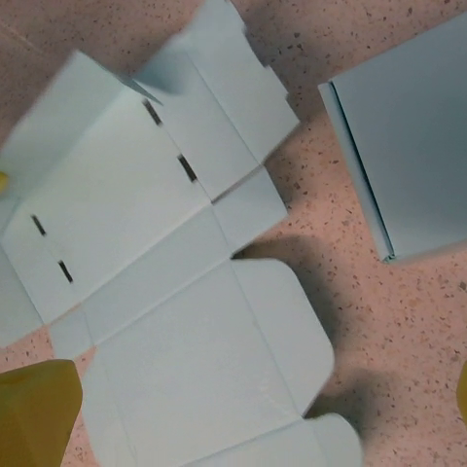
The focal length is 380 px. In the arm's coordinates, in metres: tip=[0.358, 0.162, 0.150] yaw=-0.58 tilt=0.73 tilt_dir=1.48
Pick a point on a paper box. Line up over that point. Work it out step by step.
Paper box: at (451, 122)
Spot straight below the gripper: (361, 335)
Error right in the picture ≈ 0.053 m
Error up in the picture ≈ 0.099 m
Picture right, in the arm's axes = (cos(yaw), sin(yaw)) = (cos(-0.58), sin(-0.58)) = (0.836, -0.548)
Picture up, in the arm's axes = (-sin(yaw), cos(yaw)) = (0.548, 0.836)
Move = error right * picture right + error up * picture up = 0.053 * (0.836, -0.548) + 0.099 * (0.548, 0.836) = (0.099, 0.054) m
Goal = tip + move = (0.358, 0.162) + (0.099, 0.054) = (0.457, 0.216) m
Length of the move = sqrt(0.099^2 + 0.054^2) = 0.113 m
Already lined up (within 0.02 m)? 0.113 >= 0.02, so no
